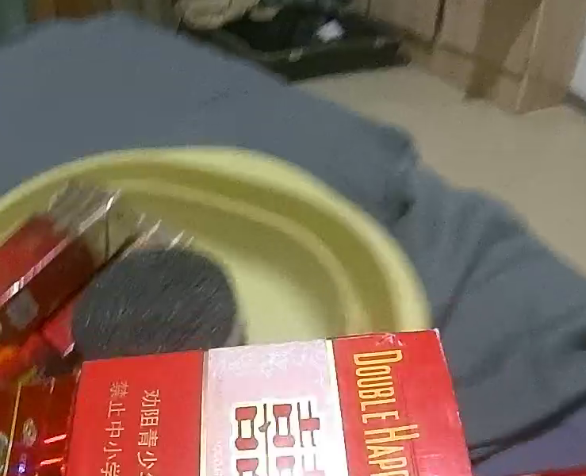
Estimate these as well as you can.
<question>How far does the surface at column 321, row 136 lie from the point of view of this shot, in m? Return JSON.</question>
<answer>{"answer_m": 0.39}</answer>
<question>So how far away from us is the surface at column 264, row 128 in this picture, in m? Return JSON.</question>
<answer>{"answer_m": 0.40}</answer>
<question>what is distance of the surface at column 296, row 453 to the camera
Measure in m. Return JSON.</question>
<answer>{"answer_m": 0.09}</answer>
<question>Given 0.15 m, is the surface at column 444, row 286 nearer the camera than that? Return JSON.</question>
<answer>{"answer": false}</answer>
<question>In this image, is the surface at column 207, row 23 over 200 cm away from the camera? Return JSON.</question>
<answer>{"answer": false}</answer>
